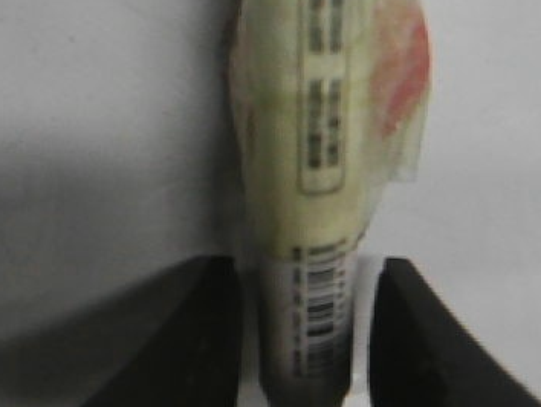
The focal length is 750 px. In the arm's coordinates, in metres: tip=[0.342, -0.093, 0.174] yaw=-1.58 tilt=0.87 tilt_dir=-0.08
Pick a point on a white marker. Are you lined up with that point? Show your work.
White marker: pixel (317, 68)
Spot straight below the gripper: (307, 312)
Offset right in the picture ≈ -0.005 m
Offset up in the picture ≈ 0.016 m
Picture right, in the arm's axes = (cos(yaw), sin(yaw)) = (cos(-1.58), sin(-1.58)) = (-0.009, -1.000)
Picture up, in the arm's axes = (-sin(yaw), cos(yaw)) = (1.000, -0.009)
Move = offset right × picture right + offset up × picture up = -0.005 × (-0.009, -1.000) + 0.016 × (1.000, -0.009) = (0.016, 0.005) m
New position = tip + move = (0.342, -0.093) + (0.016, 0.005) = (0.358, -0.088) m
Length of the move = √(0.016² + 0.005²) = 0.017 m
Lined up (within 0.02 m)? 0.017 < 0.02, so yes
